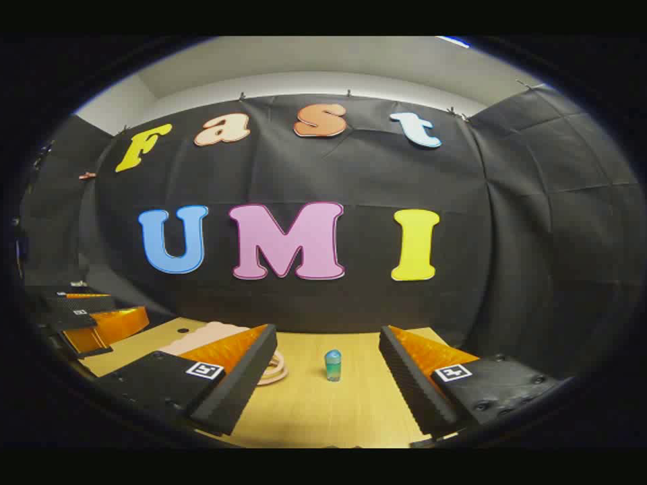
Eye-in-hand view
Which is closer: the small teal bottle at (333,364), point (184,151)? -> The small teal bottle at (333,364)
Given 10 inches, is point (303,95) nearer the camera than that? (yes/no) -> No
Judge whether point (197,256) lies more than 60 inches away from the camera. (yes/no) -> No
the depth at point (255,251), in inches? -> 26.7 inches
